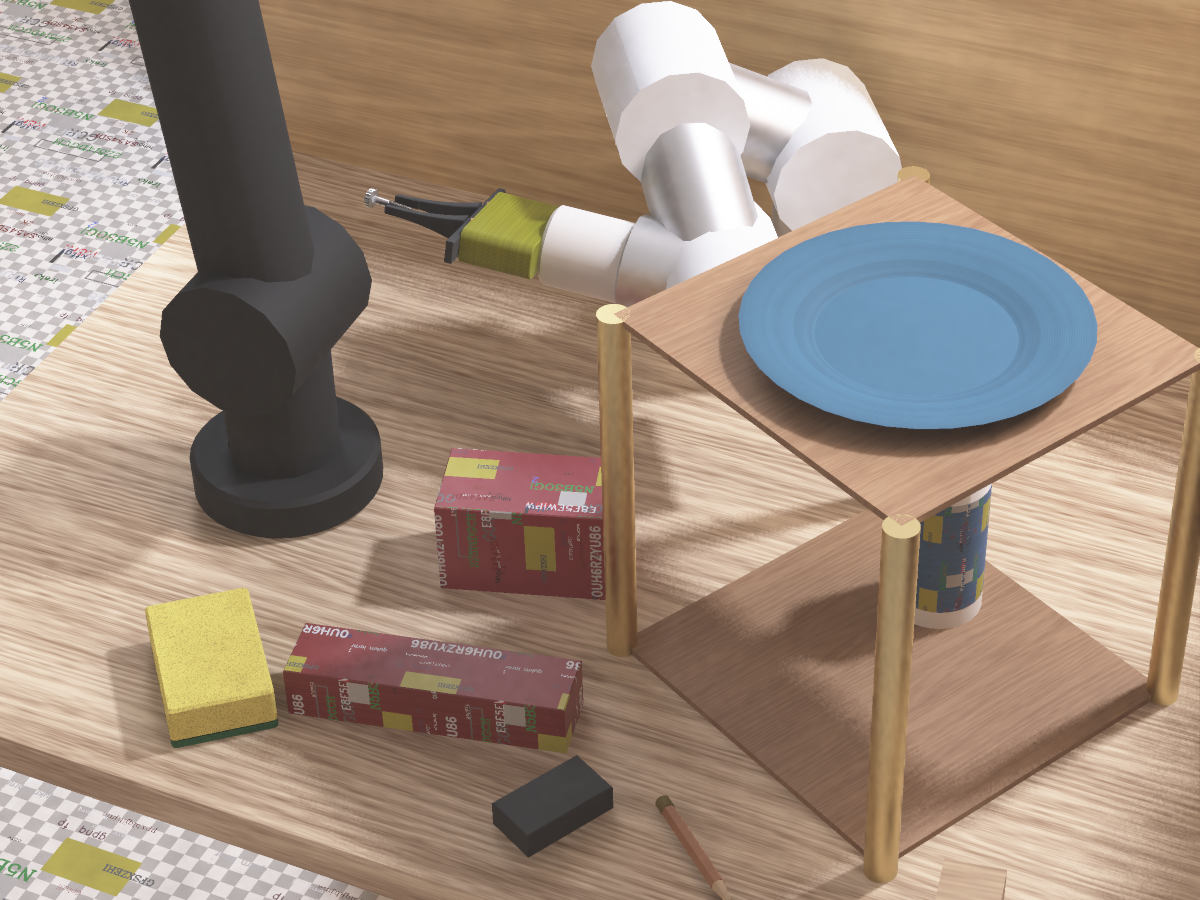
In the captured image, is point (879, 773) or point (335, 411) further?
point (335, 411)

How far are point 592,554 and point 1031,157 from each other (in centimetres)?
48.6

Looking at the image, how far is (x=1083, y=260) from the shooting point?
2.028 m

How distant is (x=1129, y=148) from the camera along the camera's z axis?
1952 mm

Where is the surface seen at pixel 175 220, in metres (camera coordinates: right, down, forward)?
(-0.636, -0.344, 3.897)

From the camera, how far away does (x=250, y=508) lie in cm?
187.4

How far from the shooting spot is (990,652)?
1.772 metres

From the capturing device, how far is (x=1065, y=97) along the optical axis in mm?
1950

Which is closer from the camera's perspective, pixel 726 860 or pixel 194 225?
pixel 726 860

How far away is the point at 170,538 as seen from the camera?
189.7 centimetres

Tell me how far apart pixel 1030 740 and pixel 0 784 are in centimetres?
161.2

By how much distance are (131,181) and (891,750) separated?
2.664 metres

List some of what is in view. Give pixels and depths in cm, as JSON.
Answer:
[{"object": "bolt", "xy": [375, 199], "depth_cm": 191.6}, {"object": "box", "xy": [552, 805], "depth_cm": 164.9}]

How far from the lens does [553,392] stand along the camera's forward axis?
202.4cm

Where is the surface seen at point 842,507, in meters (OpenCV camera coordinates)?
(0.178, 0.042, 1.905)

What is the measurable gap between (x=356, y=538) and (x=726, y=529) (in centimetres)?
26.9

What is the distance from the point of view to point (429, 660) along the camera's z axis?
1.729 meters

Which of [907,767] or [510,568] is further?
[510,568]
